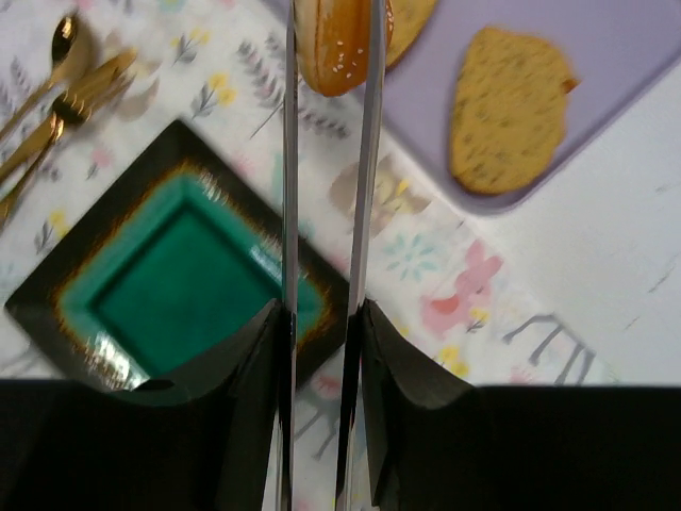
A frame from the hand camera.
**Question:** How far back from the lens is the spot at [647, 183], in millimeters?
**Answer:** 303 mm

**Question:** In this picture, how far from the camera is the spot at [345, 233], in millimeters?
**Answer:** 320 mm

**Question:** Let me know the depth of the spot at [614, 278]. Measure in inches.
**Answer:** 12.0 in

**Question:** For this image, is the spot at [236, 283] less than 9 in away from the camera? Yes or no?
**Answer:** No

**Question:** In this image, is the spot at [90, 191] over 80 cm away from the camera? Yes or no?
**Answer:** No

